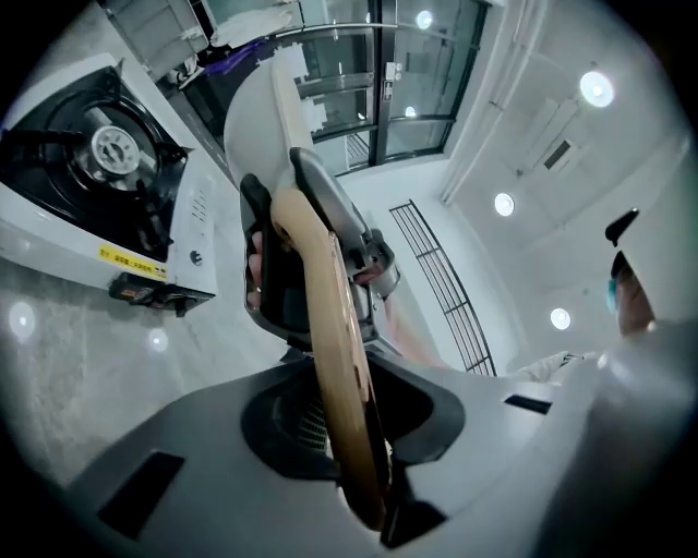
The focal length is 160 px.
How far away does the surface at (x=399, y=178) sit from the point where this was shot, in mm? 3375 millimeters
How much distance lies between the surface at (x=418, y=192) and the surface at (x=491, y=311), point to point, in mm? 3703 millimeters
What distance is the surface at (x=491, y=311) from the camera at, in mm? 3389 millimeters
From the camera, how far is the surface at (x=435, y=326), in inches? 130.0 inches
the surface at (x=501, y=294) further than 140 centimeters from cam yes
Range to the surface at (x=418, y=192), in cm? 402.9 centimeters
